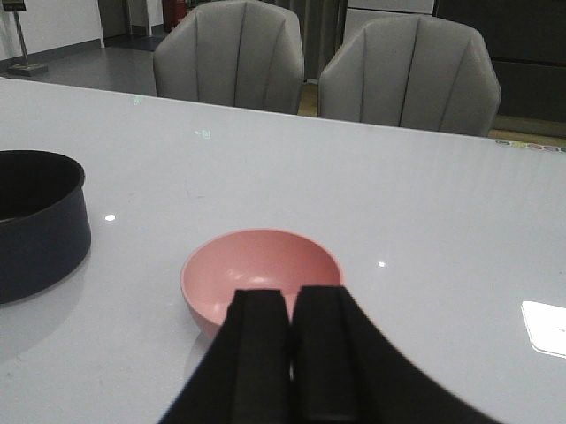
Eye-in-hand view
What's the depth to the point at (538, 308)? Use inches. 17 inches.
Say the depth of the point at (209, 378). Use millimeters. 77 millimeters.
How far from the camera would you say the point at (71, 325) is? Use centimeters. 38 centimeters.
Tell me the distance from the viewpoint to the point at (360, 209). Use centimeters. 58 centimeters.
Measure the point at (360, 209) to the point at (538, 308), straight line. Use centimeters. 23 centimeters.
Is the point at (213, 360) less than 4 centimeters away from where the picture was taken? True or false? False.
